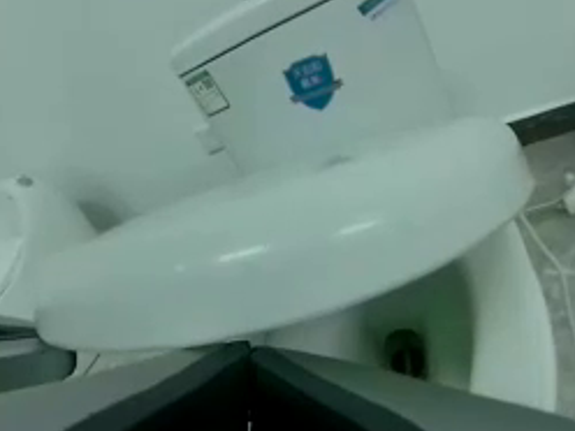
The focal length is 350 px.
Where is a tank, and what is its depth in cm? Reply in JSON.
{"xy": [321, 66], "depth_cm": 42.9}
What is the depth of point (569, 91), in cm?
72.0
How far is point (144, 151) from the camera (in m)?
1.103
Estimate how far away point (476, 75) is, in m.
0.761
